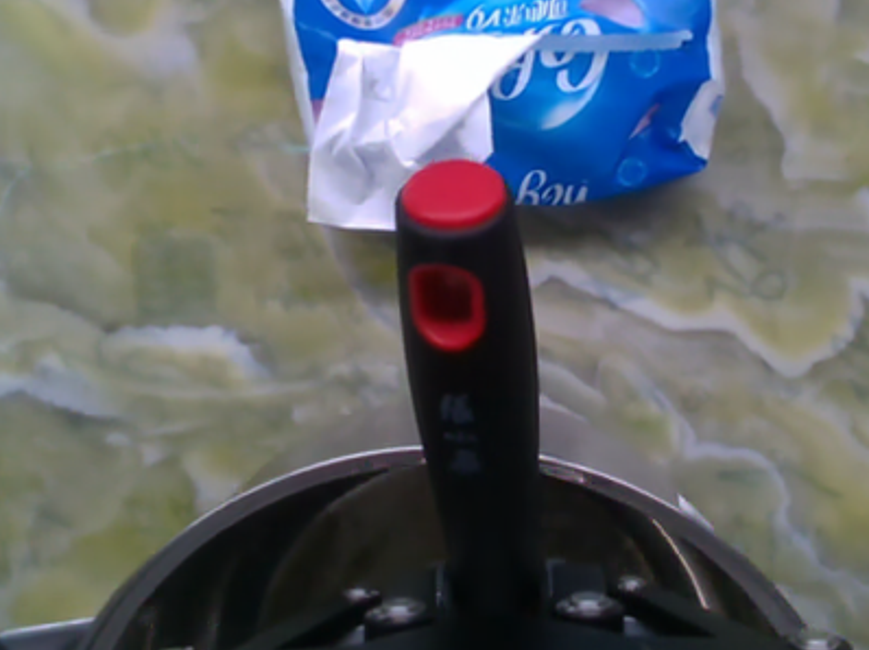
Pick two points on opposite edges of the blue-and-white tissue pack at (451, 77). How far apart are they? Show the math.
Real size ≈ 14.5 cm
Opposite edges: (293, 77), (721, 77)
Apparent size = 721 − 293 = 428 px
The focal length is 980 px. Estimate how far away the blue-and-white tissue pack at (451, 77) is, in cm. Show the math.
Depth = focal length × real size ÷ apparent size = 980 × 14.5 ÷ 428 = 33.2 cm
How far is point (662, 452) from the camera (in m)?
0.398
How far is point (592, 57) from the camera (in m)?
0.323
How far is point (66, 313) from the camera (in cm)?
38.5
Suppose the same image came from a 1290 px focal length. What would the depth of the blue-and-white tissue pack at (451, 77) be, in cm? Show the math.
Depth = focal length × real size ÷ apparent size = 1290 × 14.5 ÷ 428 = 43.7 cm
